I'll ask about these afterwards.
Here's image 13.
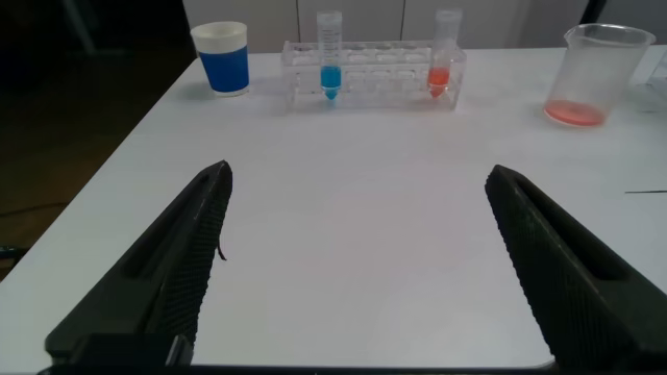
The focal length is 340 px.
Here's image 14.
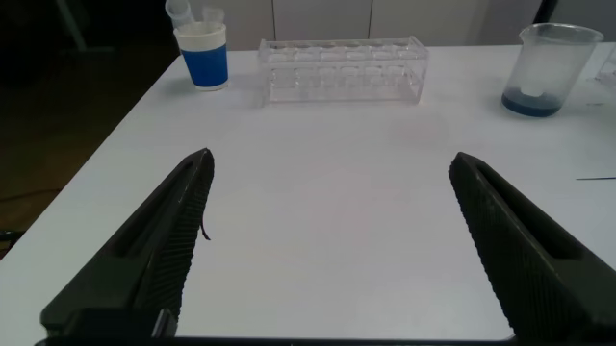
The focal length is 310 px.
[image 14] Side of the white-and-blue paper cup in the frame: left.
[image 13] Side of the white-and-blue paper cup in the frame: left.
